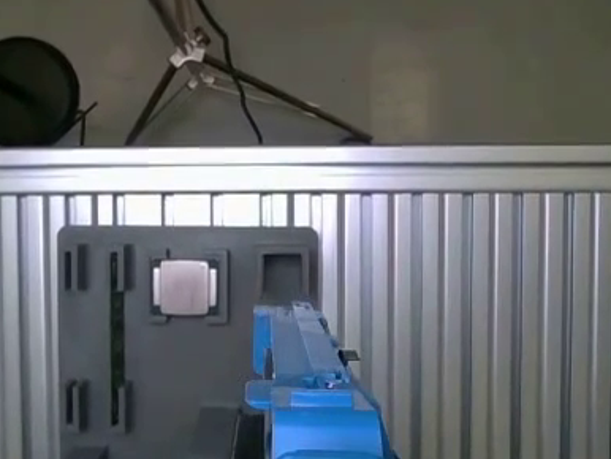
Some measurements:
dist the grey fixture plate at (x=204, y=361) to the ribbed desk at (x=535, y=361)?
26.2 cm
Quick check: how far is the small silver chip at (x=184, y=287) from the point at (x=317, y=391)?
35.7 cm
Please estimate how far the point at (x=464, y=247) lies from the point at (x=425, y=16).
93.2 cm
